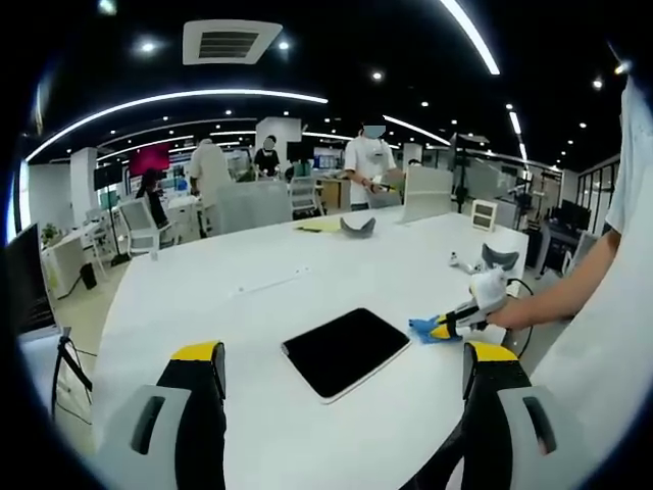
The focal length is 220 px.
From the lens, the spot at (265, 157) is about 3.858 m away.
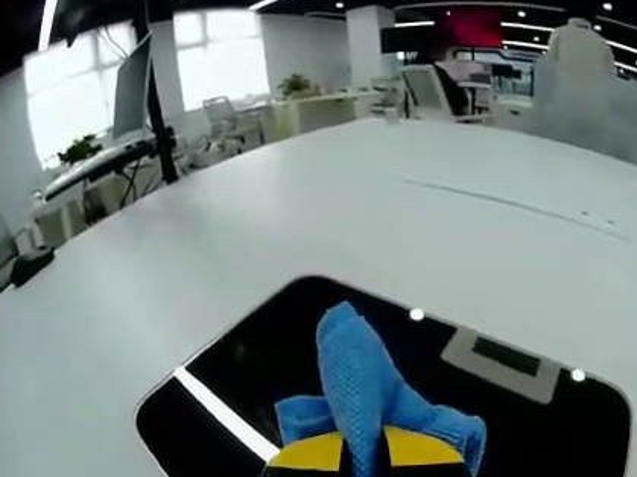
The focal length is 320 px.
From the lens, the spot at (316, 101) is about 3.539 m away.
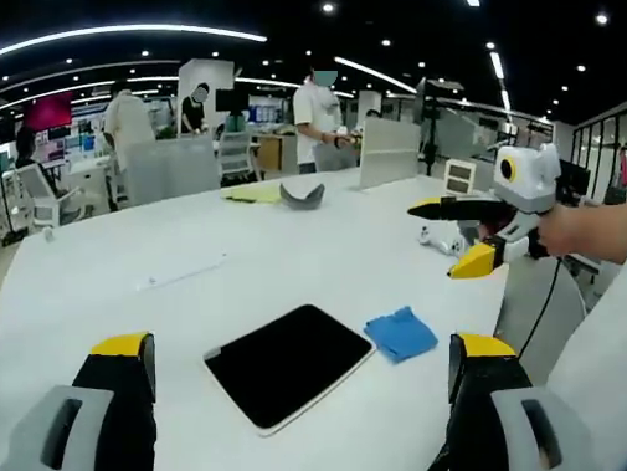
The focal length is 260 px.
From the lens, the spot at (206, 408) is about 0.275 m away.
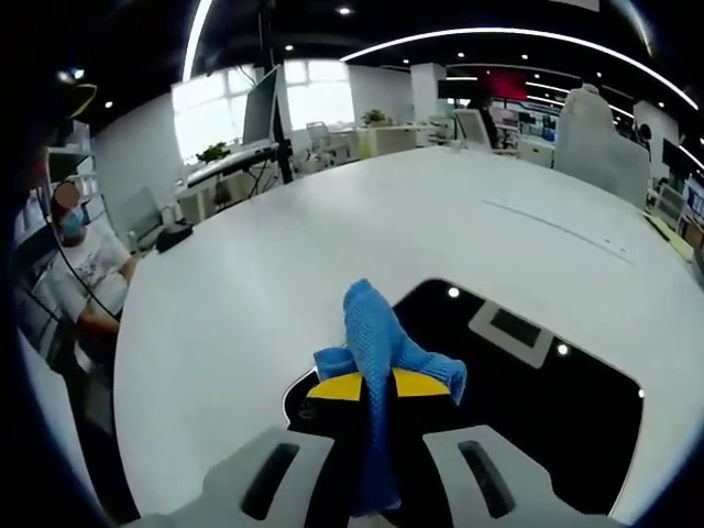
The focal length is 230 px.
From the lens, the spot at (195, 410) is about 0.110 m away.
